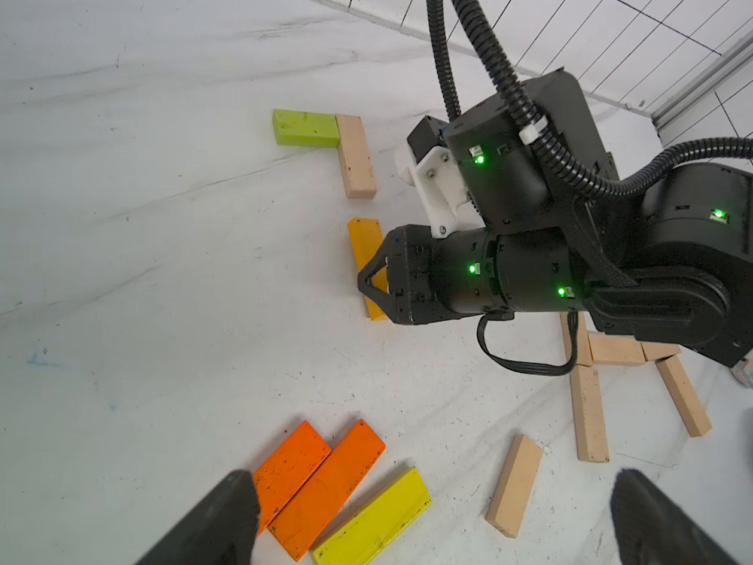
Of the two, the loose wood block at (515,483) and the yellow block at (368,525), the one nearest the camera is the yellow block.
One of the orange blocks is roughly 1.2 inches across.
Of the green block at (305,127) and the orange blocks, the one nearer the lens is the orange blocks.
